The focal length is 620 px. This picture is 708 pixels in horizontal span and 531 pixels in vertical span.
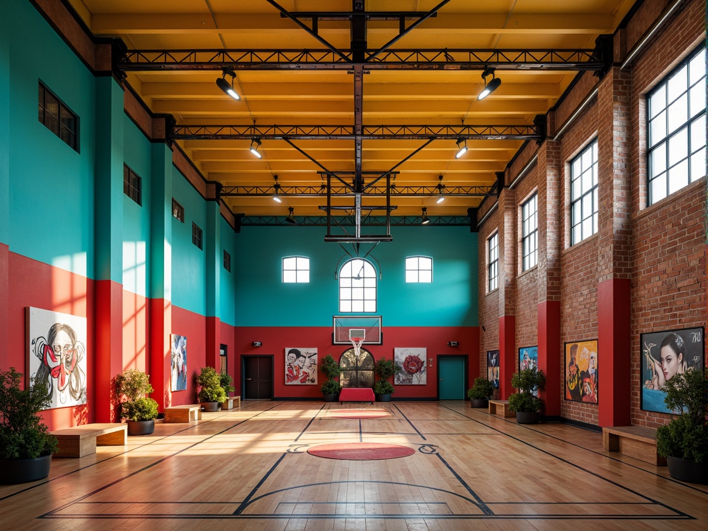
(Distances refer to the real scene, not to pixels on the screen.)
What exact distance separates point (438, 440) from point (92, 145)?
1012 centimetres

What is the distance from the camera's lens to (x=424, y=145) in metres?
18.6

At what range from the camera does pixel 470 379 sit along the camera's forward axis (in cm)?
2947

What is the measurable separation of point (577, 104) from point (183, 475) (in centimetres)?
1265

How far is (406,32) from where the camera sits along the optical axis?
1185 centimetres

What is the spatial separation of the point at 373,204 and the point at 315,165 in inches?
253

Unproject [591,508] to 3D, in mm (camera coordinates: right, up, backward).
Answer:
(2891, -2961, -7572)

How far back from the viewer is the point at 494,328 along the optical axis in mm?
26300

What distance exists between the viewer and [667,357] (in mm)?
11472

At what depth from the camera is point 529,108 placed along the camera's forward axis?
1799 centimetres

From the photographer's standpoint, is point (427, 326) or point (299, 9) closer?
point (299, 9)

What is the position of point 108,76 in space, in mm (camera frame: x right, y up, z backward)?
(-5455, 4212, -13826)

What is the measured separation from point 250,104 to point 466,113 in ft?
20.4

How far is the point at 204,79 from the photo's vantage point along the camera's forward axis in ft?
54.1

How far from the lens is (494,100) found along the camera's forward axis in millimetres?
17861

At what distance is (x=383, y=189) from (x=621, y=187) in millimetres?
13849

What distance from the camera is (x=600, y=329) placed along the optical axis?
1385 centimetres

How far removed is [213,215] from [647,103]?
16.7 meters

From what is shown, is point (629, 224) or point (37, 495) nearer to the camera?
point (37, 495)

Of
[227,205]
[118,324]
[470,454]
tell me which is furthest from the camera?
[227,205]

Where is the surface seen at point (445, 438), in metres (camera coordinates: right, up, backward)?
(2.11, -4.01, -14.37)

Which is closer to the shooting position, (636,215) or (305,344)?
(636,215)

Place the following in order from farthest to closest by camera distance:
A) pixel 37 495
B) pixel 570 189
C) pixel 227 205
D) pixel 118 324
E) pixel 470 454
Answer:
pixel 227 205 > pixel 570 189 > pixel 118 324 > pixel 470 454 > pixel 37 495
